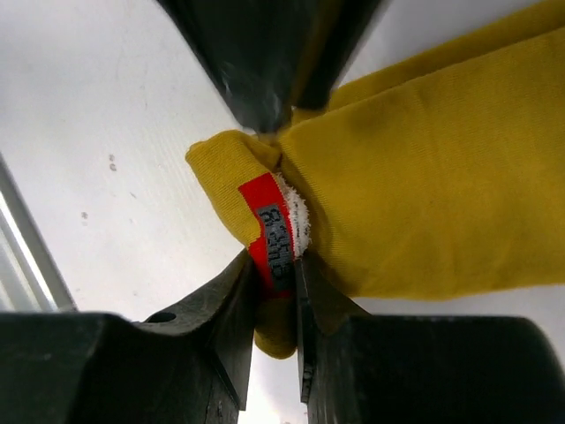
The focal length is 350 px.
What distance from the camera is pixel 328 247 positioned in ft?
0.437

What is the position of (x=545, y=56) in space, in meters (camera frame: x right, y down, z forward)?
(0.079, -0.047, 0.106)

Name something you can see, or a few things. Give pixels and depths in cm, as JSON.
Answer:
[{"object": "sock", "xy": [425, 177], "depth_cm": 12.1}]

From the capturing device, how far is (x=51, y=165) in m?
0.205

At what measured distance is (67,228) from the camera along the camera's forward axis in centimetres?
21.0

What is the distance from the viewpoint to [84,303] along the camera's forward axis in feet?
0.711

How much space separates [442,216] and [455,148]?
0.024 meters

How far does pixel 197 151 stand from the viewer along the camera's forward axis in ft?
0.406

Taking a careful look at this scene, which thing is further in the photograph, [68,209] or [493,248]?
[68,209]

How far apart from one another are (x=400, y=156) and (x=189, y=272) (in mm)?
120

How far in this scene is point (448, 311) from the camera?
0.138 meters

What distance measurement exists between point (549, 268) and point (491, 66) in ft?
0.231

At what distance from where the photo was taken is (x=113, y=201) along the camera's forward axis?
192 millimetres

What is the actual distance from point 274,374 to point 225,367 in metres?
0.122

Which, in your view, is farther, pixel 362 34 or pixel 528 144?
pixel 528 144

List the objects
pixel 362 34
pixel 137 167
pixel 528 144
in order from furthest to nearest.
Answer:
pixel 137 167, pixel 528 144, pixel 362 34

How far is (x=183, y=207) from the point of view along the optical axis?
175 mm

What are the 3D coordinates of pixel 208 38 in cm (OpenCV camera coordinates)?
(-1.4, -3.0, 6.1)
